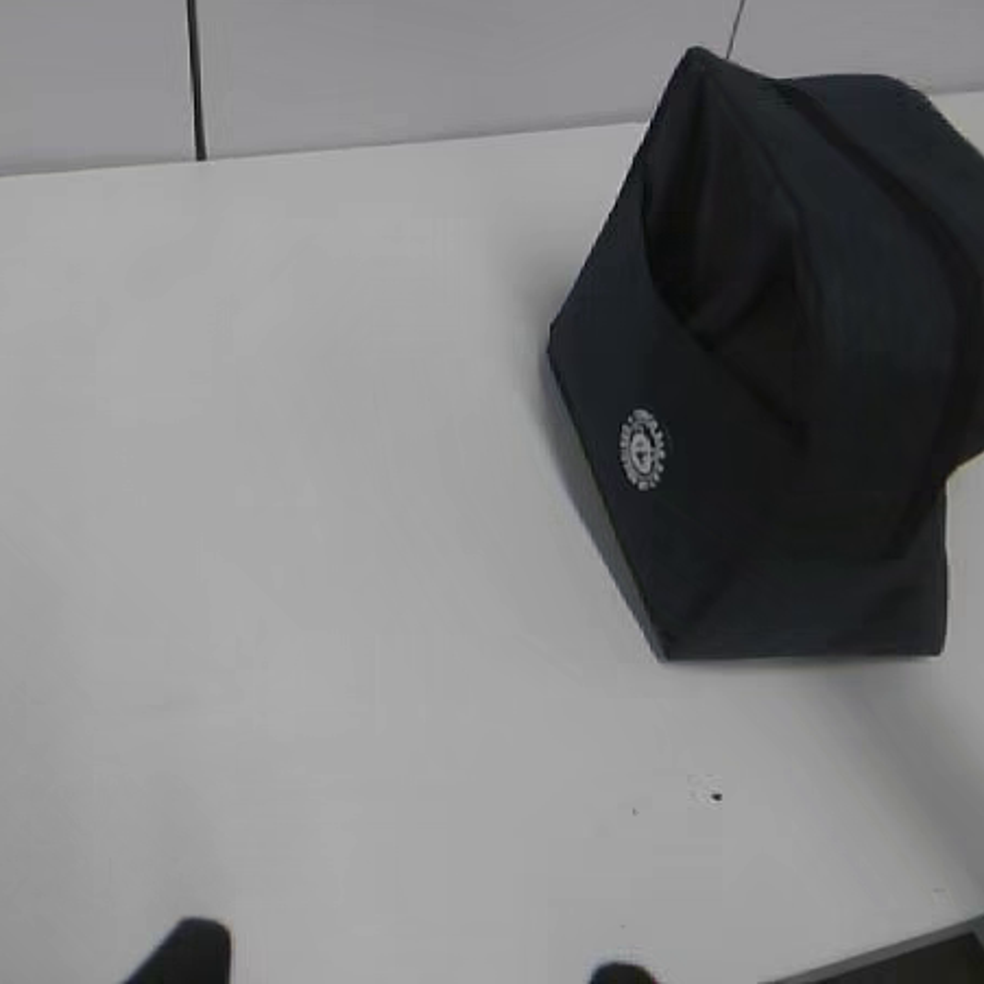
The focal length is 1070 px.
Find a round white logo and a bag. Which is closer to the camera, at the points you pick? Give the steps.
Round white logo: pixel (642, 437), depth ≈ 43.9 cm
Bag: pixel (817, 308), depth ≈ 35.1 cm
Compare the depths: 35.1 < 43.9
Answer: bag
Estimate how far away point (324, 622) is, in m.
0.433
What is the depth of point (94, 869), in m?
0.372
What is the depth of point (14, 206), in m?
0.569
